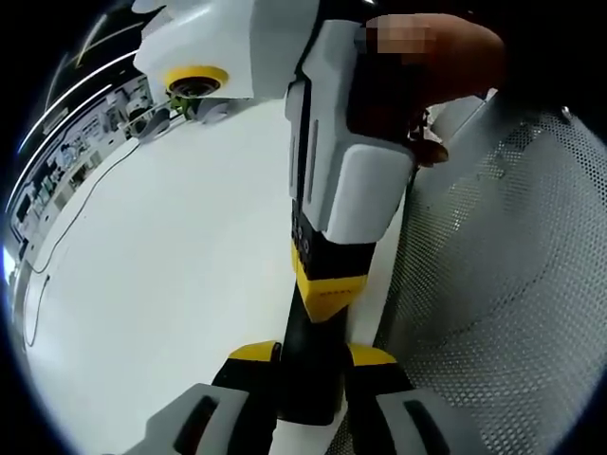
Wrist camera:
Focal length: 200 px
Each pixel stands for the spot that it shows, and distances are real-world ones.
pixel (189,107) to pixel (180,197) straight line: 43.8 centimeters
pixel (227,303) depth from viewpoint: 13.8 centimeters
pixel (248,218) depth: 19.0 centimeters
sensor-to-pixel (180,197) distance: 21.7 centimeters
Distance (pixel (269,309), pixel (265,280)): 2.5 centimeters
